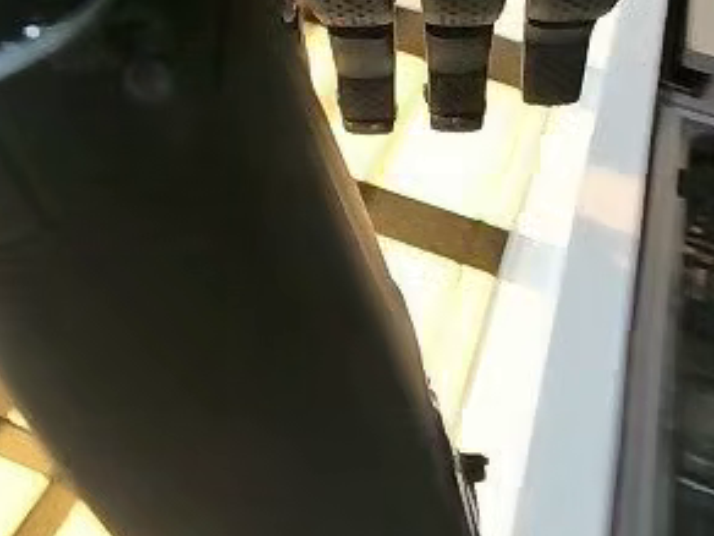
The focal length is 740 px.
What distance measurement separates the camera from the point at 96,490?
0.222 feet

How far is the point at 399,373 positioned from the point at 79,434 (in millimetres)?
29

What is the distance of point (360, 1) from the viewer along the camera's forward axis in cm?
13.6

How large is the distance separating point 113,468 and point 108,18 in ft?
0.122

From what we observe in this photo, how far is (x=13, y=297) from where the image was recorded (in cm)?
5.7

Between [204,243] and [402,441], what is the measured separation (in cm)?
3.0

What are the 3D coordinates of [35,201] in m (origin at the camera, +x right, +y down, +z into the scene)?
(-0.022, -0.005, 0.052)

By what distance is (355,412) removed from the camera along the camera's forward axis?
6.8 centimetres

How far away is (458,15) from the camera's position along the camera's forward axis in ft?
0.490

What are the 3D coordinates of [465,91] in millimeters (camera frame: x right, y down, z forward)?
(27, -44, 180)

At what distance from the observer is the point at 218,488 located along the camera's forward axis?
0.065 m

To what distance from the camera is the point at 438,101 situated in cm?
18.6

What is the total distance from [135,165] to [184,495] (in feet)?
0.098

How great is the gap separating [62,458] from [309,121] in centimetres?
3.6

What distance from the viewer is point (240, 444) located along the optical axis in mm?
64

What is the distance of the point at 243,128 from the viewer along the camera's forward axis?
0.184 feet

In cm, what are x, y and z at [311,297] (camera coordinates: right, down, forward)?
(-0.4, 0.2, 6.2)
